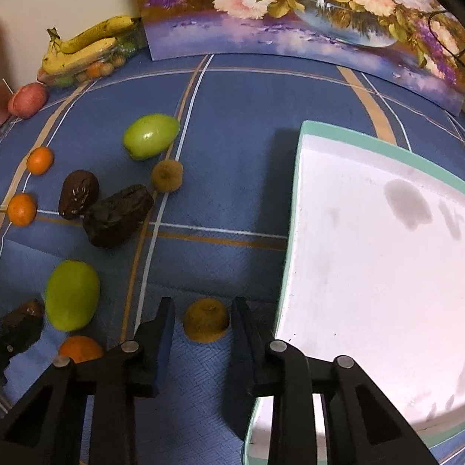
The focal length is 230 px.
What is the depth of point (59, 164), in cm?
21.4
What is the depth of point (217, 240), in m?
0.152
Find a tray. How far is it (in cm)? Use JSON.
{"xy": [390, 279], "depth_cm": 11.8}
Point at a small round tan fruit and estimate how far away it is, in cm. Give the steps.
Location: (167, 173)
Opposite edges: (151, 176), (182, 176)
Size in the image = 182 − 151 = 31 px
Actual size ≈ 2.3 cm
Depth = focal length × actual size / size in the image = 230 × 2.3 / 31 = 17.1 cm
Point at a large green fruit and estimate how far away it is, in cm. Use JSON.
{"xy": [72, 292], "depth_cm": 12.5}
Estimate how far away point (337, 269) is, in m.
0.128
